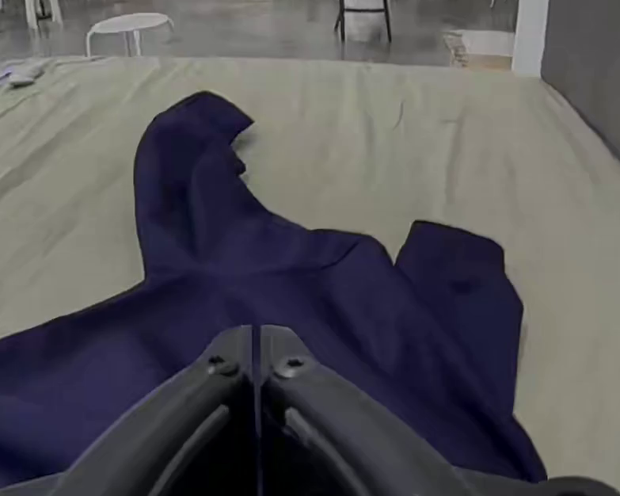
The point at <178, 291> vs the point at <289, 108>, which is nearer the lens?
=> the point at <178, 291>
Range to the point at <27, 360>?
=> approx. 0.32 m
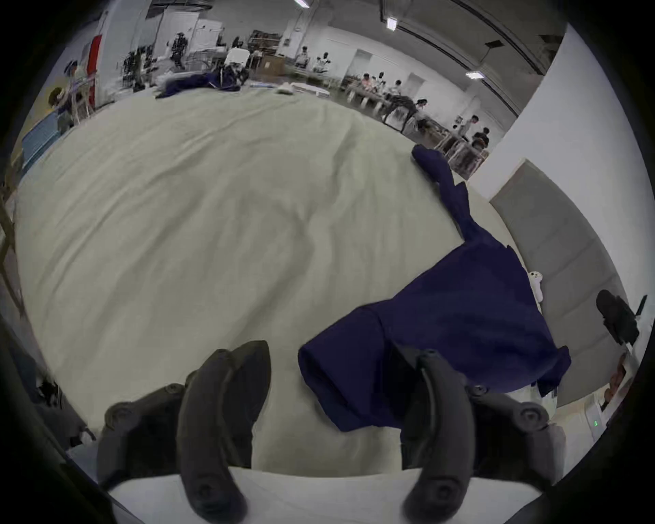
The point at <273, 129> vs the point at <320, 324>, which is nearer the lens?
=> the point at <320, 324>
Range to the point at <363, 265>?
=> approx. 0.19 m
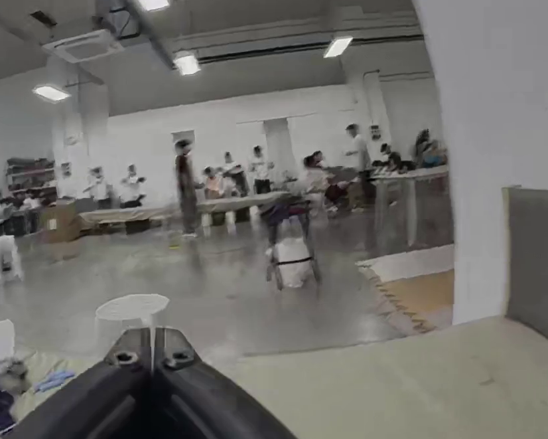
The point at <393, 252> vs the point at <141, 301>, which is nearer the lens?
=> the point at <141, 301>
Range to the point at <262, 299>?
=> approx. 3.05 m
